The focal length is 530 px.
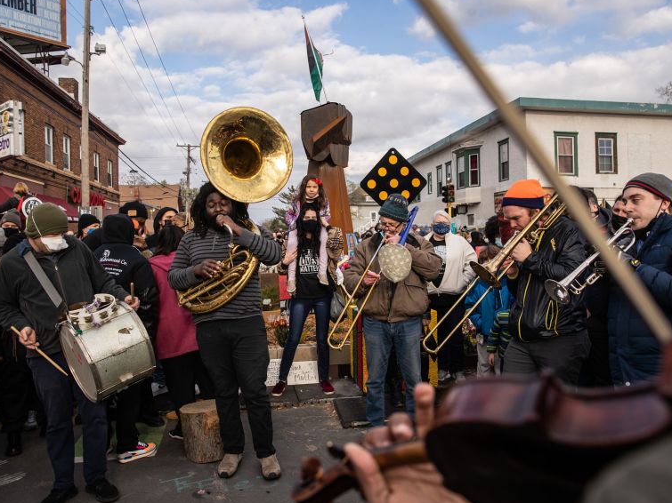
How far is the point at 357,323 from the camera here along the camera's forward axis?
6.03 m

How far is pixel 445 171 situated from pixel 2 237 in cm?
2636

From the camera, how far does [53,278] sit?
389 centimetres

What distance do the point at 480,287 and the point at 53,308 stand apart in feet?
13.6

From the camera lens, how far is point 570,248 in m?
3.33

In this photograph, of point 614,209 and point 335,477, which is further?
point 614,209

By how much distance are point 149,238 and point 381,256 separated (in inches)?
174

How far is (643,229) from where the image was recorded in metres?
3.19

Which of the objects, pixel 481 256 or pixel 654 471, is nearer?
pixel 654 471

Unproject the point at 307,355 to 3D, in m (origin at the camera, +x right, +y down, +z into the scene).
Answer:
(-0.34, 1.25, 6.45)

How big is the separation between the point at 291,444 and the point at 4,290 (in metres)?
2.59

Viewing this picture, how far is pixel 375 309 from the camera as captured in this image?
4.60 metres

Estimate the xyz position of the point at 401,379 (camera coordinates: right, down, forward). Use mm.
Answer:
(717, 1384, 5774)

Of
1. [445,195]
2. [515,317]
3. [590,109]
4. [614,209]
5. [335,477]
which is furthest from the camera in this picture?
[590,109]

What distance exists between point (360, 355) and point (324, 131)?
3182 mm

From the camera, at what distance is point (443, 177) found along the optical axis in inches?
1220

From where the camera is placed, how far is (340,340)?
276 inches

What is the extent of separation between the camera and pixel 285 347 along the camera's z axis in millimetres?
6001

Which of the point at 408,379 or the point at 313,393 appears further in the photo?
the point at 313,393

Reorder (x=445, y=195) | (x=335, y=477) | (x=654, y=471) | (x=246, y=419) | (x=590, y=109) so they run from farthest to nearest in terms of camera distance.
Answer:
(x=590, y=109)
(x=445, y=195)
(x=246, y=419)
(x=335, y=477)
(x=654, y=471)

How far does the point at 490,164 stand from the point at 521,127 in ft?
84.9

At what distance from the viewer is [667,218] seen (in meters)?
3.02

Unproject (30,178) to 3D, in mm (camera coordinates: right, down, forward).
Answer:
(-11267, -2717, 20038)
